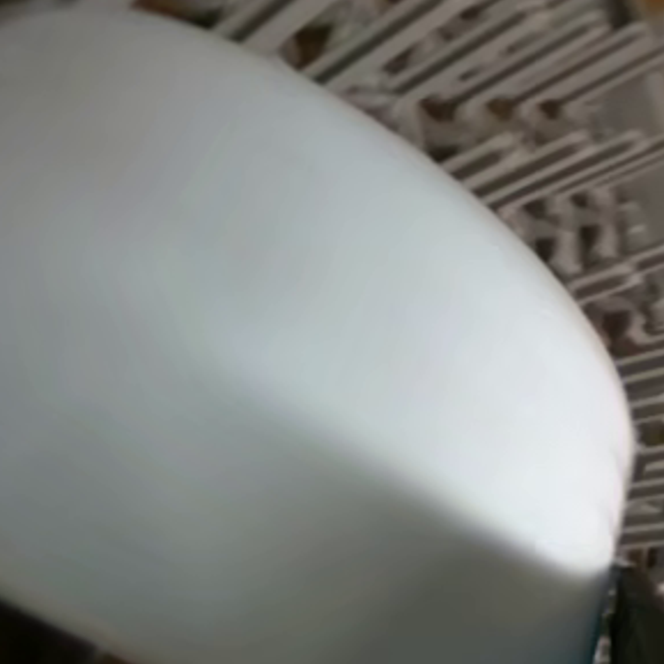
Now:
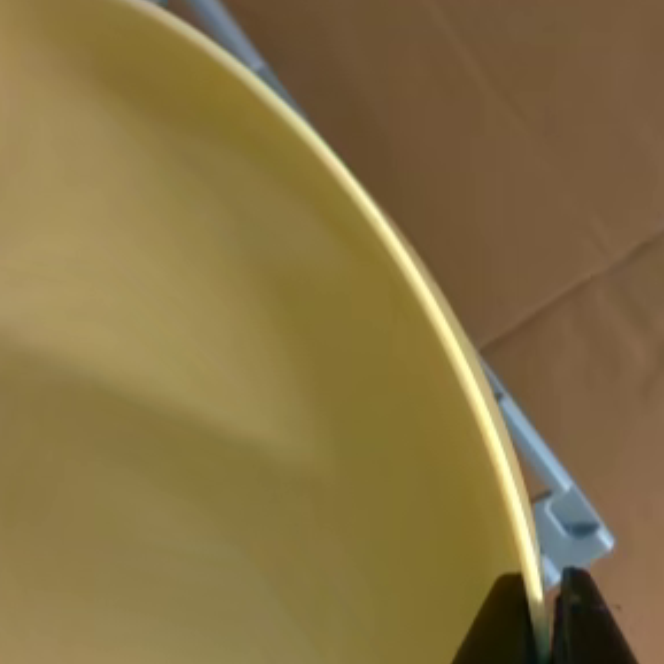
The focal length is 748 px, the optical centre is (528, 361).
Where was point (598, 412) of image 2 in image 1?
out of view
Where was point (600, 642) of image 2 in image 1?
on the gripper
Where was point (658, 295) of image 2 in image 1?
out of view
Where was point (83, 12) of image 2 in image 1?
out of view
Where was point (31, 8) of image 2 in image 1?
out of view
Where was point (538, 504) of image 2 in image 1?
out of view
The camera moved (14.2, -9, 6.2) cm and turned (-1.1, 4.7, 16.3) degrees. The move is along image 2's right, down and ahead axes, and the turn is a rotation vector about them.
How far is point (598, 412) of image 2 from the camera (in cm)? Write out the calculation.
In image 1: out of view, so can't triangulate
Depth ≈ 48.9 cm
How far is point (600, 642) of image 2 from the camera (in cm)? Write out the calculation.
In image 1: it moves with the camera, so can't triangulate
Depth ≈ 7.3 cm
